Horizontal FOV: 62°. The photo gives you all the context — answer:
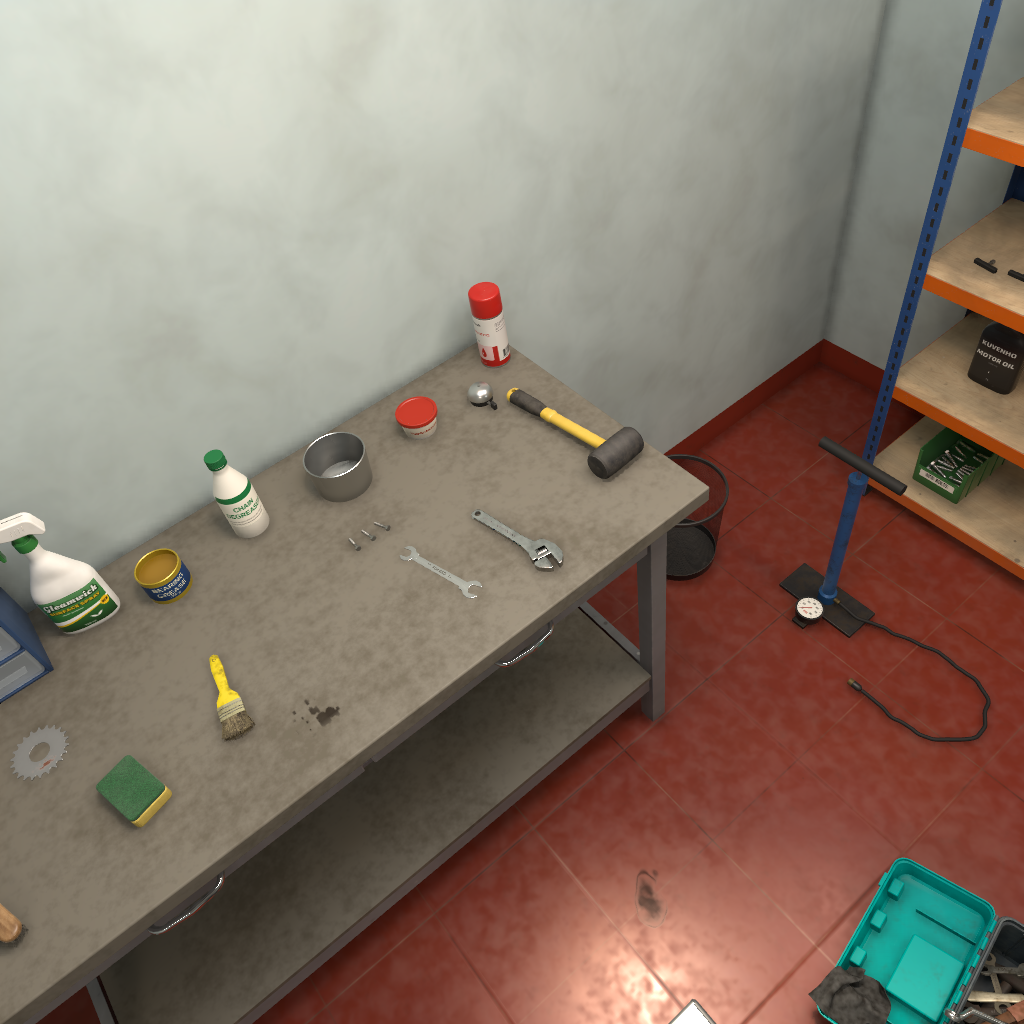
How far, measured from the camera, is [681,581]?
2.492 m

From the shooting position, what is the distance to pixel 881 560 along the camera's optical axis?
244.9 centimetres

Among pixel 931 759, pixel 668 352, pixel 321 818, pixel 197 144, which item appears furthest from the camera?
pixel 668 352

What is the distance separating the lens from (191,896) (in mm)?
1328

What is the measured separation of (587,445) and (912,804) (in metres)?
1.195

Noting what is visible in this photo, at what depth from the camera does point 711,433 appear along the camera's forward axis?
9.202ft

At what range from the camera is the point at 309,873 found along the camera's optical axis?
1842mm

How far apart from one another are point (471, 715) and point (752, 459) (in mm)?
1307

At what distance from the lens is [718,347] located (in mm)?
2540

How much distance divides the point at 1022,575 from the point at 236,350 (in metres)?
2.048

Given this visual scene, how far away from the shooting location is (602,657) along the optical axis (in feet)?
6.844

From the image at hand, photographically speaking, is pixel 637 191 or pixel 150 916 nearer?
pixel 150 916

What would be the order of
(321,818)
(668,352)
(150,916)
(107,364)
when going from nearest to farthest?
(150,916) < (107,364) < (321,818) < (668,352)

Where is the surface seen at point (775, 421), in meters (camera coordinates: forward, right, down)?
(2.850, 0.878, -0.302)

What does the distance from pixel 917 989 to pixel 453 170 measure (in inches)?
71.39

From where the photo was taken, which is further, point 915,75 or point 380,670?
point 915,75

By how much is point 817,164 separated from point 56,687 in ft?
7.271

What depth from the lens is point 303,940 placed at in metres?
1.756

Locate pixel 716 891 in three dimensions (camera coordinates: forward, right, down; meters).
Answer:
(1.942, 0.464, 0.862)

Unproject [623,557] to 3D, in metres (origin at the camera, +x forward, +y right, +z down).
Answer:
(1.479, 0.193, 0.079)

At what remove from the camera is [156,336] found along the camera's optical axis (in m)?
1.421

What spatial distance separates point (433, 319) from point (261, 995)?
4.605 ft

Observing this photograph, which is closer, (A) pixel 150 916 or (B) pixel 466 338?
(A) pixel 150 916
